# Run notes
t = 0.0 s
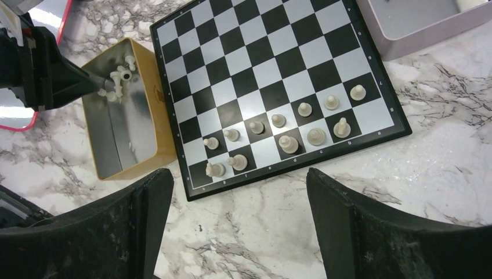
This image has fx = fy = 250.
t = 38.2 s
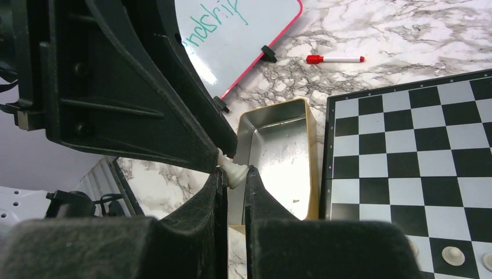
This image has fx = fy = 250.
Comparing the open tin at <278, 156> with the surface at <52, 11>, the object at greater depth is the open tin at <278, 156>.
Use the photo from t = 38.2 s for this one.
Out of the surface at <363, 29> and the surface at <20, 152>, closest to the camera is the surface at <363, 29>.
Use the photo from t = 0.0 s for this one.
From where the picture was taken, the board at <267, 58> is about 32 cm away.
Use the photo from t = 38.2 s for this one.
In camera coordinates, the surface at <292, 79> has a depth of 49 cm.
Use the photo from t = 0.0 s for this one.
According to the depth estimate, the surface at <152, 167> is 37 cm from the camera.
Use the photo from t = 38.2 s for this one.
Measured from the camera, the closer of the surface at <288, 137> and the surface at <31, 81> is the surface at <31, 81>.
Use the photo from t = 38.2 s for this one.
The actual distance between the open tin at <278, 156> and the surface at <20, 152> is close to 60 cm.
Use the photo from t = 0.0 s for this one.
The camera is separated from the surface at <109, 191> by 41 cm.
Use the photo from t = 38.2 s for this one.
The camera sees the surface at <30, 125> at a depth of 12 cm.
